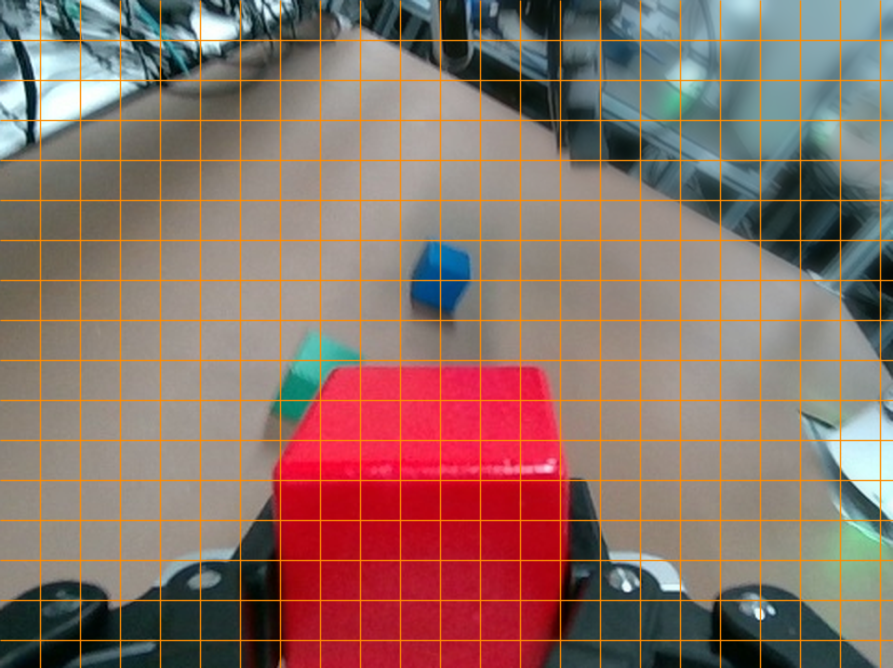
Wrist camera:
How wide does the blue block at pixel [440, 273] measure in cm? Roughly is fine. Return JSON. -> {"estimate_cm": 6}
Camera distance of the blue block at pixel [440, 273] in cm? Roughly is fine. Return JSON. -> {"estimate_cm": 74}
